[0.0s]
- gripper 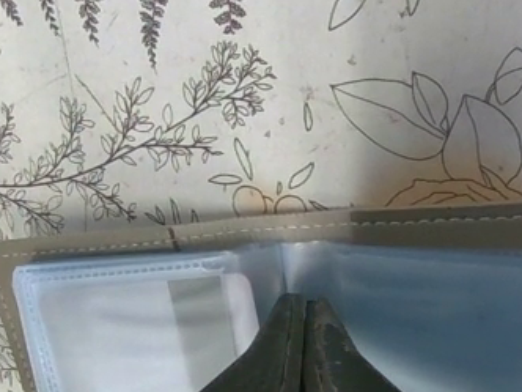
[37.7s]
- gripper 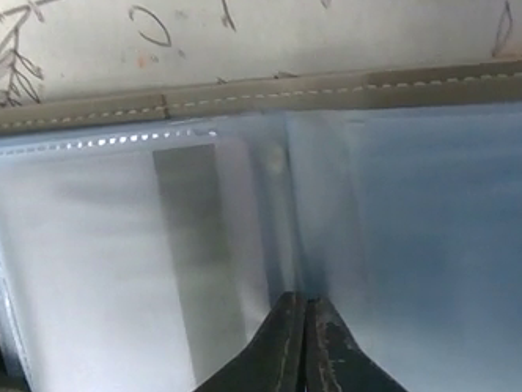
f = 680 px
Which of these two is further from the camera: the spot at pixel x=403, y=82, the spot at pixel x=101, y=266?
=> Seen from the camera, of the spot at pixel x=403, y=82 and the spot at pixel x=101, y=266 the further one is the spot at pixel x=101, y=266.
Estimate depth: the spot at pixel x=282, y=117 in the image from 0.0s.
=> The camera's distance to the spot at pixel x=282, y=117 in the image from 0.0s comes out to 14.7 cm.
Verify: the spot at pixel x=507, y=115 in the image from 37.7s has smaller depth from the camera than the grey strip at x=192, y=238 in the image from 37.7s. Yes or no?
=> yes
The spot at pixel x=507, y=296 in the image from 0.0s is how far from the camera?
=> The spot at pixel x=507, y=296 in the image from 0.0s sits 12.9 cm from the camera.
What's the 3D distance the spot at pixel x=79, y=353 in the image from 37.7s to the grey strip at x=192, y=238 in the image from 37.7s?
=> distance from the spot at pixel x=79, y=353 in the image from 37.7s to the grey strip at x=192, y=238 in the image from 37.7s is roughly 4.1 cm
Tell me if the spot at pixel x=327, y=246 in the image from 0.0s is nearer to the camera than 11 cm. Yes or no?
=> no
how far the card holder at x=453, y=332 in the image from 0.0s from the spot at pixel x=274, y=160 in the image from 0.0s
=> The card holder at x=453, y=332 in the image from 0.0s and the spot at pixel x=274, y=160 in the image from 0.0s are 5.3 cm apart.
